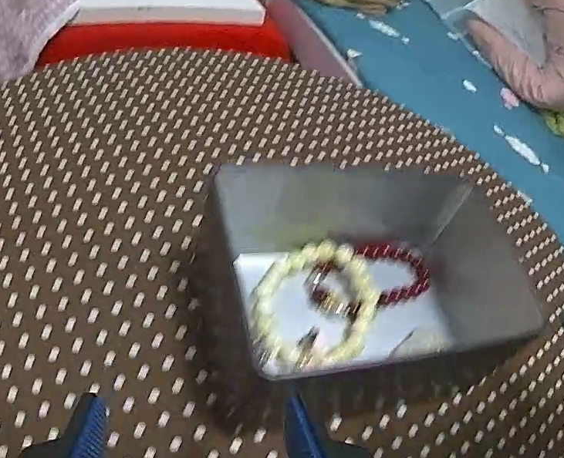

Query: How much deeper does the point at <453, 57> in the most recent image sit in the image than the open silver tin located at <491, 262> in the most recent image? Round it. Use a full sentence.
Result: The distance from the camera to the point at <453, 57> in the most recent image exceeds that to the open silver tin located at <491, 262> in the most recent image by 107 centimetres.
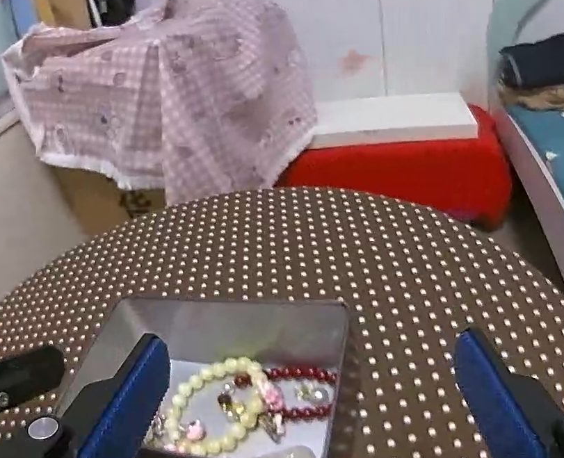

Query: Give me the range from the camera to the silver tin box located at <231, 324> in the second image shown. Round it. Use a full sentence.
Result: The distance between the camera and the silver tin box located at <231, 324> in the second image shown comes out to 24 centimetres.
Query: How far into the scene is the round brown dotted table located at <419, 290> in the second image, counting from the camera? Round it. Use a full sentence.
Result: Measured from the camera, the round brown dotted table located at <419, 290> in the second image is 30 centimetres away.
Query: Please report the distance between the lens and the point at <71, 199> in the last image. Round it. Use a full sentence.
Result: Along the camera's viewing axis, the point at <71, 199> in the last image is 109 centimetres out.
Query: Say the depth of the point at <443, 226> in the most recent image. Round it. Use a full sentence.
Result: The range from the camera to the point at <443, 226> in the most recent image is 35 centimetres.
